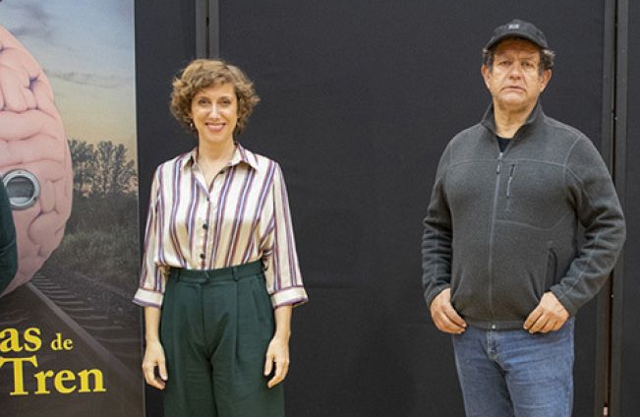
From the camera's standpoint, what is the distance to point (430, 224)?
120 inches

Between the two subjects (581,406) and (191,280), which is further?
(581,406)

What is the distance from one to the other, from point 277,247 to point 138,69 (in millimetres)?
1593

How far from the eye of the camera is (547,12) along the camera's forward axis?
3.92m

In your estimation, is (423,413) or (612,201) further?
(423,413)

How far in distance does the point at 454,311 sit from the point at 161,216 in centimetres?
87

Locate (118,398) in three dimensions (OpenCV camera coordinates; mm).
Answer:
(-626, 602, 3200)

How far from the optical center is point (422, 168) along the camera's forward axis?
4.00 metres

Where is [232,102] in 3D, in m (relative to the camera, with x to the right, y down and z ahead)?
(-0.24, -0.29, 2.88)

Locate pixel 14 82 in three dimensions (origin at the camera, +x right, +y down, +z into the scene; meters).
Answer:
(-0.89, -0.36, 3.14)

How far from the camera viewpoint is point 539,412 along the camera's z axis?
2.75 metres

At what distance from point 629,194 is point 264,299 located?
5.61 ft

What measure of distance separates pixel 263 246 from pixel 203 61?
1.77 feet

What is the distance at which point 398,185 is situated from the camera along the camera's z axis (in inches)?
158

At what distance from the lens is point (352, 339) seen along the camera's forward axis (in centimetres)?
404

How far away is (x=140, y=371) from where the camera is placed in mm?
3215

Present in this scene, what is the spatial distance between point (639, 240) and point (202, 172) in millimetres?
1862

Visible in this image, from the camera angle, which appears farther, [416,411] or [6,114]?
[416,411]

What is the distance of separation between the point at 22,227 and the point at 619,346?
7.36ft

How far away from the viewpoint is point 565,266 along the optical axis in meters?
2.78

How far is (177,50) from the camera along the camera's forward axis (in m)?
4.18
